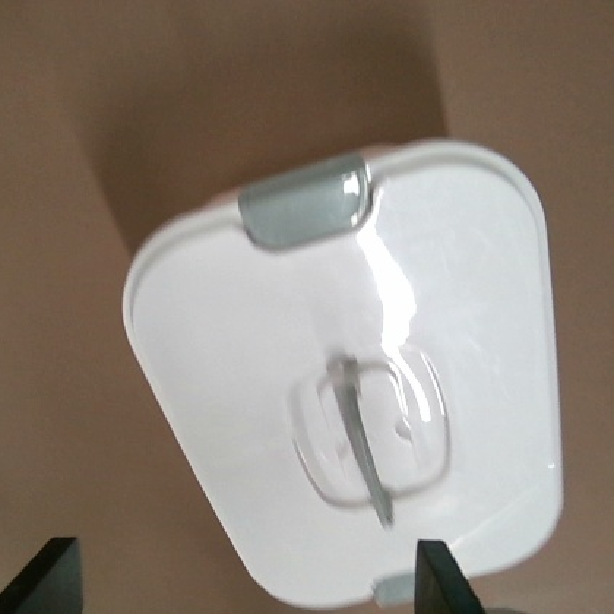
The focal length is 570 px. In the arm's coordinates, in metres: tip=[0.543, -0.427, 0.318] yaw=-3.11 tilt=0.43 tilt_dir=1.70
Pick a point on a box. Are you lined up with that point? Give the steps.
Box: at (353, 367)
Where the gripper would land: (248, 317)
Offset right in the picture ≈ 0.060 m
Offset up in the picture ≈ -0.036 m
Picture right, in the arm's axes = (cos(yaw), sin(yaw)) = (cos(-3.11), sin(-3.11)) = (-1.000, -0.032)
Picture up, in the arm's axes = (-sin(yaw), cos(yaw)) = (0.032, -1.000)
Move = offset right × picture right + offset up × picture up = 0.060 × (-1.000, -0.032) + (-0.036) × (0.032, -1.000) = (-0.061, 0.034) m
Goal = tip + move = (0.543, -0.427) + (-0.061, 0.034) = (0.482, -0.393) m
Length of the move = √((-0.061)² + 0.034²) = 0.070 m
Lined up (within 0.02 m)? 0.070 ≥ 0.02, so no
